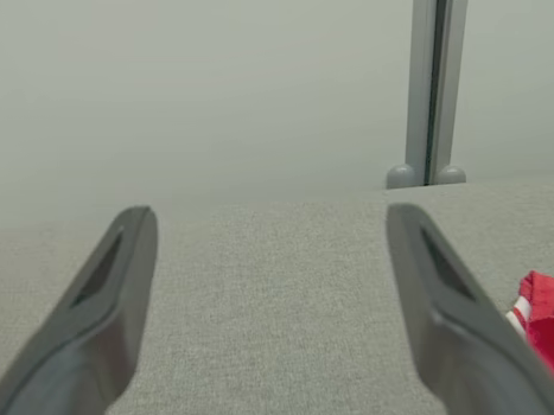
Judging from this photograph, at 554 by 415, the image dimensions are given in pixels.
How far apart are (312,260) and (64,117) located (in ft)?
1.624

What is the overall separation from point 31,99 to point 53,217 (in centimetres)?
17.7

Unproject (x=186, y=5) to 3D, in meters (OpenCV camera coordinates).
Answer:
(-0.111, -0.247, 0.700)

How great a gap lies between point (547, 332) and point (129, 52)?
0.621m

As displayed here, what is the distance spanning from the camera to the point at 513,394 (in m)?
0.068

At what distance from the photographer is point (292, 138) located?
79.4 centimetres

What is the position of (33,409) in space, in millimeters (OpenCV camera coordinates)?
(-27, 22, 65)

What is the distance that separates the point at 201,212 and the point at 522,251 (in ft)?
0.838

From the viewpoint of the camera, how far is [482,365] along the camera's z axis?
73 millimetres

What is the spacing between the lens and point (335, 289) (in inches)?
14.61

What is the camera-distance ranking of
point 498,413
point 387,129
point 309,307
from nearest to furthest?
point 498,413 < point 309,307 < point 387,129

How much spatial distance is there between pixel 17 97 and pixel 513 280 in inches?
25.39

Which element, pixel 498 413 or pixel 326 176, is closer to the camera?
pixel 498 413

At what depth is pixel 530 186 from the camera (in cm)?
49.3

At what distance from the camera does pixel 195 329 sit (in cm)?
34.7

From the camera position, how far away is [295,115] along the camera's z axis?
779mm

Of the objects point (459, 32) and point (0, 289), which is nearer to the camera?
point (0, 289)

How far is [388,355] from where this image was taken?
315 millimetres

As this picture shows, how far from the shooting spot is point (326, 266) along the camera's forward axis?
1.297 ft

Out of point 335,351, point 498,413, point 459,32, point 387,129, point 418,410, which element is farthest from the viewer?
point 387,129

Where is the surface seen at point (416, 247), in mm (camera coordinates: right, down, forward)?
(22, 6, 93)

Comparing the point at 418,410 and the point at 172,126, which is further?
the point at 172,126

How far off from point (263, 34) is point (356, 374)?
1.701 ft
